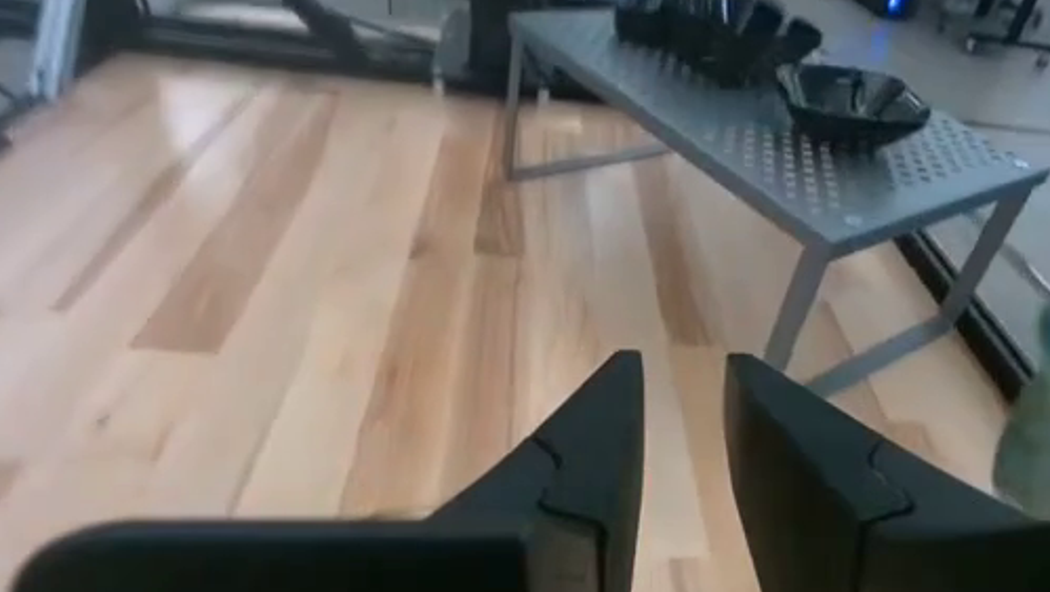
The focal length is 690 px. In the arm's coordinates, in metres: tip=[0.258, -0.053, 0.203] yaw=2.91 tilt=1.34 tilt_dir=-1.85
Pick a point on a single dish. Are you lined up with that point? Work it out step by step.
Single dish: pixel (851, 102)
Where the gripper would land if it went straight down: below the picture
Error right in the picture ≈ 0.135 m
Error up in the picture ≈ 0.305 m
Picture right, in the arm's axes = (cos(yaw), sin(yaw)) = (cos(2.91), sin(2.91)) = (-0.973, 0.230)
Picture up, in the arm's axes = (-sin(yaw), cos(yaw)) = (-0.230, -0.973)
Move = error right × picture right + error up × picture up = 0.135 × (-0.973, 0.230) + 0.305 × (-0.230, -0.973) = (-0.202, -0.266) m
New position = tip + move = (0.258, -0.053) + (-0.202, -0.266) = (0.056, -0.319) m
Length of the move = √((-0.202)² + (-0.266)²) = 0.334 m
Lined up (within 0.02 m)? 0.334 ≥ 0.02, so no
